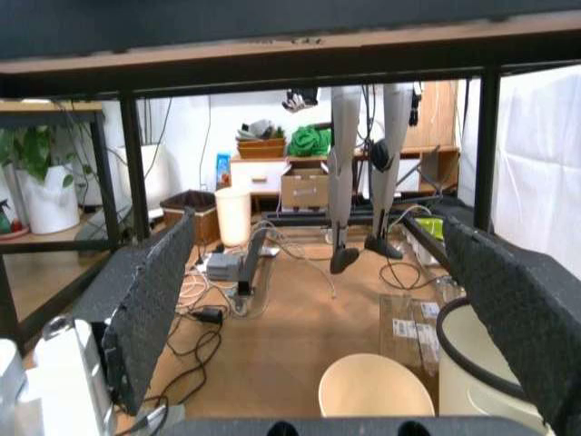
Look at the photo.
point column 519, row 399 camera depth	35.9 cm
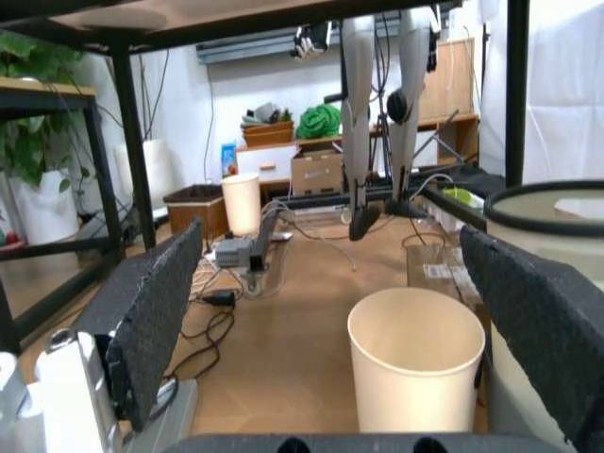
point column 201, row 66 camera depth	255.9 cm
